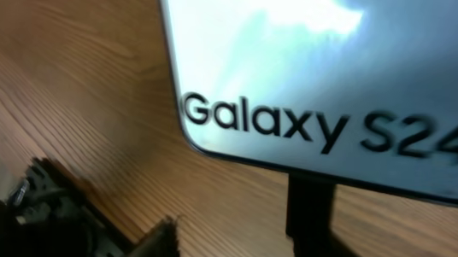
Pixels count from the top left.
The gripper tips — how far from the phone? -> 0.064 meters
